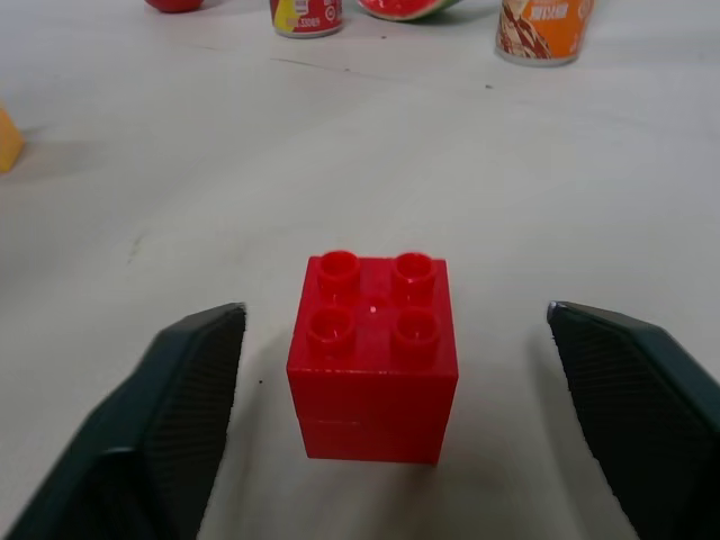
Please report the distance between the lens and the red cube at pixel [375, 353]. A rough figure will do. Tell me briefly. 8 centimetres from the camera.
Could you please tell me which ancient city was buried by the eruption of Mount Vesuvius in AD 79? Pompeii
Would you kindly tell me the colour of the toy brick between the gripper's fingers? The toy brick is red.
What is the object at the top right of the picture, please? A drink can
what is distance of the spot at [322, 236] to the camera
A rough figure will do. Tell me briefly. Roughly 16 centimetres.
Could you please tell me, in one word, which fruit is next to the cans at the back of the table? Watermelon
